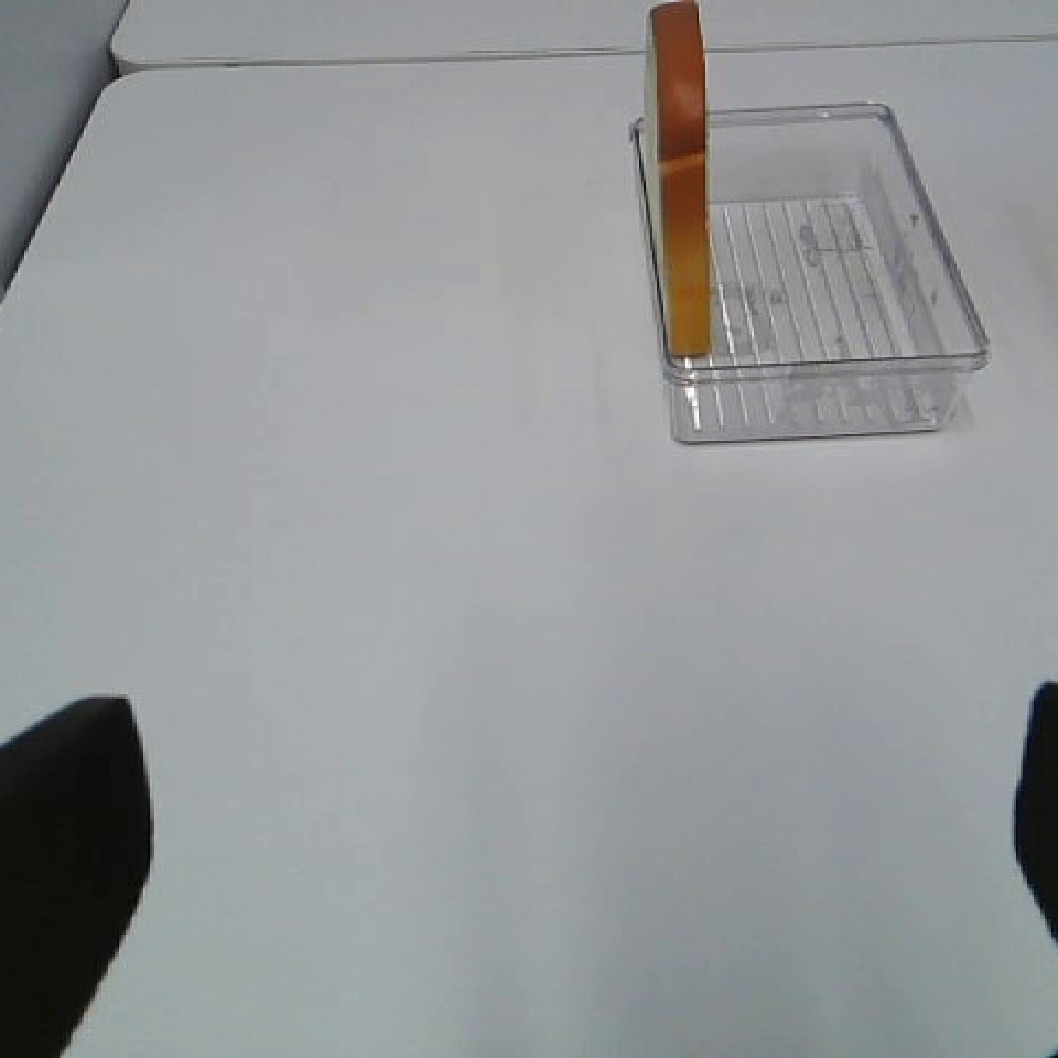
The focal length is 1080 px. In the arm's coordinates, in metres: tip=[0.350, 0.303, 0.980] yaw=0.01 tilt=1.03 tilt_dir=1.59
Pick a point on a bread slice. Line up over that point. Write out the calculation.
Bread slice: pixel (677, 115)
Where the gripper would land: below the image
Gap right in the image ≈ 0.039 m
Gap up in the image ≈ 0.334 m
Image right, in the arm's axes = (cos(yaw), sin(yaw)) = (cos(0.01), sin(0.01)) = (1.000, 0.010)
Image up, in the arm's axes = (-sin(yaw), cos(yaw)) = (-0.010, 1.000)
Move = gap right · image right + gap up · image up = 0.039 · (1.000, 0.010) + 0.334 · (-0.010, 1.000) = (0.036, 0.334) m
New position = tip + move = (0.350, 0.303) + (0.036, 0.334) = (0.386, 0.637) m
Distance to move = √(0.036² + 0.334²) = 0.336 m
Lined up to begin with (within 0.02 m)? 0.336 ≥ 0.02, so no
